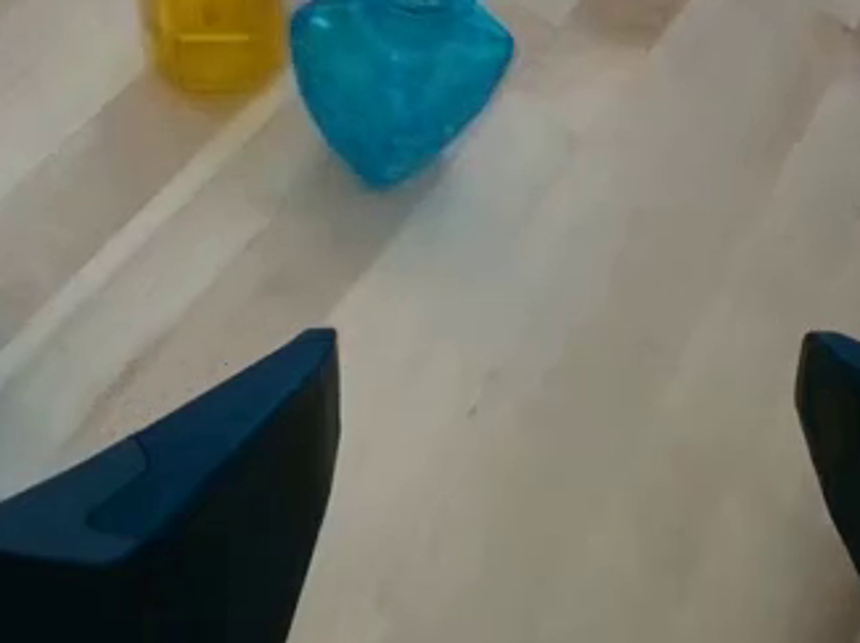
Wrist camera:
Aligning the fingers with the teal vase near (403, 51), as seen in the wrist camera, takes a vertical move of 0.4cm up.
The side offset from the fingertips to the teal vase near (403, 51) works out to 4.3cm left.
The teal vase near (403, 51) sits 31.9cm from the camera.
